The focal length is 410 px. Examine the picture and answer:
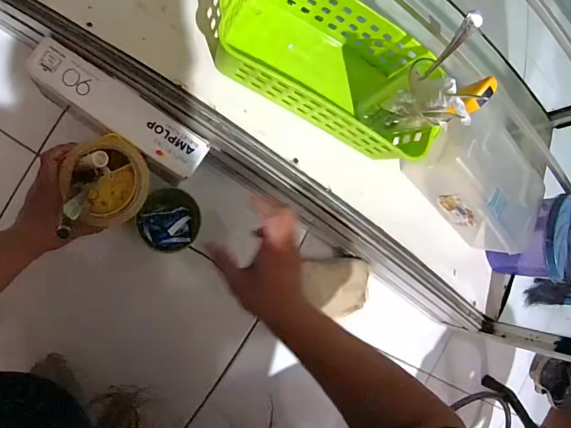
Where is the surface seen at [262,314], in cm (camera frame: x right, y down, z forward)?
(-1.8, 9.8, 39.1)

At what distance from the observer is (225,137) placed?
45.1 cm

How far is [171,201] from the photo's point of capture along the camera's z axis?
0.486m

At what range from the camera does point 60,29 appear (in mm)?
377

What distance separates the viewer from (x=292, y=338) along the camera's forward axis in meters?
0.391

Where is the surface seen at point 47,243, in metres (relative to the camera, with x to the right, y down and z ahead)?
(-0.246, 0.036, 0.373)

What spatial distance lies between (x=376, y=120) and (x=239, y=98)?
170 millimetres

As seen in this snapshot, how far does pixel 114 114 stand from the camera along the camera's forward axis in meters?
0.416

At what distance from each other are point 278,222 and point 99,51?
0.894 ft

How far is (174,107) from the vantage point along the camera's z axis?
0.426 metres

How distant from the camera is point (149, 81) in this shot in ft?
1.352

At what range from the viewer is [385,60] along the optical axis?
0.489m

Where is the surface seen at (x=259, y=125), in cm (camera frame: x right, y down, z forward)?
(-2.8, -10.1, 46.3)

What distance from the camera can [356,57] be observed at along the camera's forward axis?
19.94 inches
